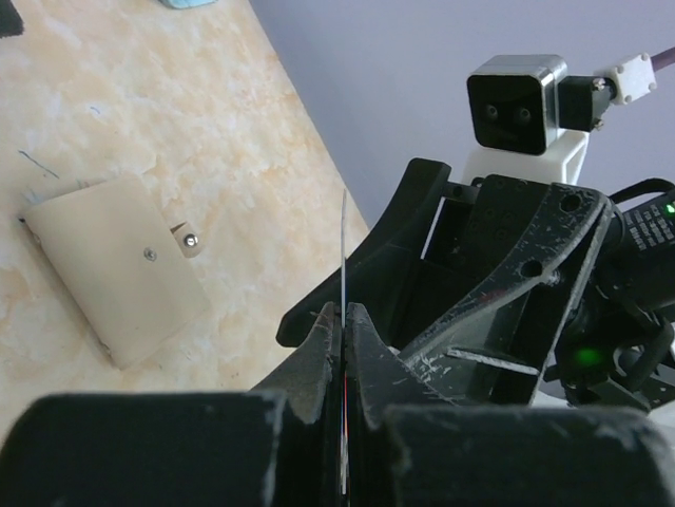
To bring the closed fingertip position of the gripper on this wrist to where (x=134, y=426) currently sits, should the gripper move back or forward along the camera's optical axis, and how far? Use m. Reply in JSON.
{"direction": "back", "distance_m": 0.117}

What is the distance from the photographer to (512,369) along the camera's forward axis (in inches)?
7.13

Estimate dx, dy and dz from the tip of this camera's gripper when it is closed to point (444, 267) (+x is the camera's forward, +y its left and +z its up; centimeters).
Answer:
(5.7, -4.6, 1.3)

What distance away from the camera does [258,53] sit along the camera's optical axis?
535 millimetres

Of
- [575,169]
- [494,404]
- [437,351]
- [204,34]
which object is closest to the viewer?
[437,351]

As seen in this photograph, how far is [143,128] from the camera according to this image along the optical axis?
35.1cm

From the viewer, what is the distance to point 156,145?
0.357 m

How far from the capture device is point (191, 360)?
32.1 cm

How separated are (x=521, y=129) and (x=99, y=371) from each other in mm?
264

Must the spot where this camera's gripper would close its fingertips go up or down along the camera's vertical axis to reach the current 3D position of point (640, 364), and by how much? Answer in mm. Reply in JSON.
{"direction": "down", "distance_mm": 48}

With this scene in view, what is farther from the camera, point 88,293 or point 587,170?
point 587,170

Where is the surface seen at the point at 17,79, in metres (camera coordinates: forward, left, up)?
(0.278, 0.195, 0.106)

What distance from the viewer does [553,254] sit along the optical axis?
0.572 ft

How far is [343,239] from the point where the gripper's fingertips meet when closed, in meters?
0.407

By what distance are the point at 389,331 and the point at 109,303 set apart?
0.167 meters

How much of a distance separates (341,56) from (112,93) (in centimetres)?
35.9

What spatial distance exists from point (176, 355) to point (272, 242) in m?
0.161

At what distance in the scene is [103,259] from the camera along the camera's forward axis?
0.875 ft

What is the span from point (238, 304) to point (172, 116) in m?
0.166

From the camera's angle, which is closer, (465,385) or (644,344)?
(465,385)

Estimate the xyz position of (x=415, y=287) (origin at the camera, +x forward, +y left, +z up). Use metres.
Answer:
(0.208, -0.035, -0.016)

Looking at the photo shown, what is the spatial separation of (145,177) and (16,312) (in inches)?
5.28

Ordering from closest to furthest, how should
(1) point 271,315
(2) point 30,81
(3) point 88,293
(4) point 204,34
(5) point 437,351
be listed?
(5) point 437,351 → (3) point 88,293 → (2) point 30,81 → (1) point 271,315 → (4) point 204,34

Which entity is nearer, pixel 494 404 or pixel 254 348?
pixel 494 404

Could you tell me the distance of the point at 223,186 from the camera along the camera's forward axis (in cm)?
40.8

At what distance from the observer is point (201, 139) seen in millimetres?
404

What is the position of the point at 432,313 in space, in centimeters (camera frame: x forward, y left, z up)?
(20.1, -4.2, -2.6)
